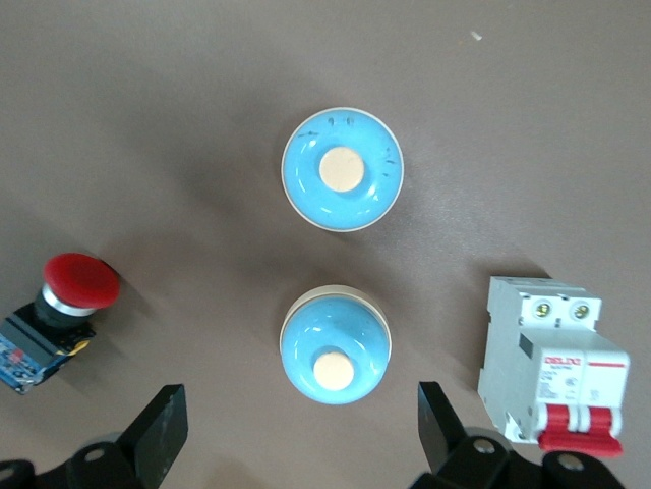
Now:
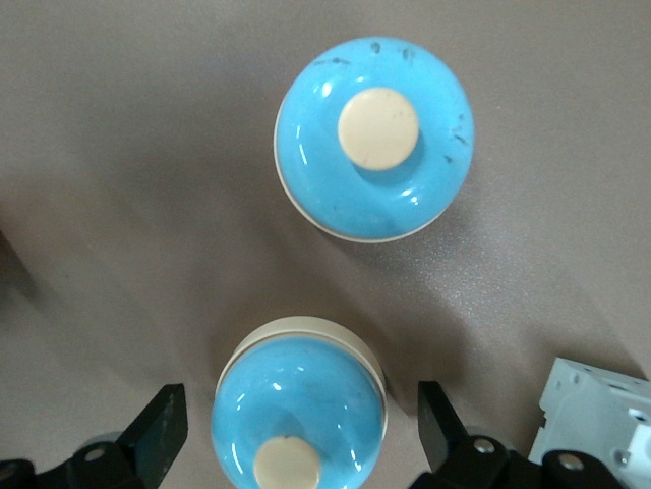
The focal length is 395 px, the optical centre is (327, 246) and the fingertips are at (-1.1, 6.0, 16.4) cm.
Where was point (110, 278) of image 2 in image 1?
[195, 289]
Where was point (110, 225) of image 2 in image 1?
[190, 254]
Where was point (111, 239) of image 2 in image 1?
[192, 263]
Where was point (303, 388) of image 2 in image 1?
[333, 324]
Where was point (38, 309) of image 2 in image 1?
[152, 319]
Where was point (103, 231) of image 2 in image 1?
[186, 259]
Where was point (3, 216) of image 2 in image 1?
[120, 264]
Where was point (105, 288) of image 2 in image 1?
[193, 296]
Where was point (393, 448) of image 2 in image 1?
[395, 361]
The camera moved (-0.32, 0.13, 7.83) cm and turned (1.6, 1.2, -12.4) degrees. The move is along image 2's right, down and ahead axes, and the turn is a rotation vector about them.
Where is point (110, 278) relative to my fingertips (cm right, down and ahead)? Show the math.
Same point in image 1: (195, 289)
Lens distortion: small
With the camera's turn undone = (195, 289) rotated by (-1.6, -1.2, 12.4) degrees = (178, 270)
Shift in x = 178 − 110 = 68 px
Pixels from centre = 178 − 327 = -149 px
Depth = (focal length × move right − pixels from centre × move ahead) / shift = (395 × (-0.32) − (-149) × 7.83) / 68 = (-126.4 − (-1166.67)) / 68 = 1040.27 / 68 = 15.3 cm
Right of the camera = (x − centre x) × depth / focal length = (110 − 327) × 15.3 / 395 = -8.4 cm
Down from the camera = (y − centre y) × depth / focal length = (278 − 246) × 15.3 / 395 = 1.2 cm
Offset = (right, down, depth) − fingertips = (-8.4, 1.2, 15.3) − (-1.1, 6.0, 16.4) = (-7.3, -4.8, -1.1) cm
Between the fingers? no
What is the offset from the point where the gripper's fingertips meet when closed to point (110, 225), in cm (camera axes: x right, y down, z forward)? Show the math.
Same point in image 1: (190, 254)
Lens distortion: small
With the camera's turn undone = (190, 254) rotated by (-1.6, -1.2, 12.4) degrees = (181, 234)
Shift in x = 181 − 110 = 71 px
Pixels from centre = 181 − 327 = -146 px
Depth = (focal length × move right − pixels from centre × move ahead) / shift = (395 × (-0.32) − (-146) × 7.83) / 71 = (-126.4 − (-1143.18)) / 71 = 1016.78 / 71 = 14.3 cm
Right of the camera = (x − centre x) × depth / focal length = (110 − 327) × 14.3 / 395 = -7.9 cm
Down from the camera = (y − centre y) × depth / focal length = (225 − 246) × 14.3 / 395 = -0.8 cm
Offset = (right, down, depth) − fingertips = (-7.9, -0.8, 14.3) − (-1.1, 6.0, 16.4) = (-6.8, -6.8, -2.1) cm
Between the fingers? no
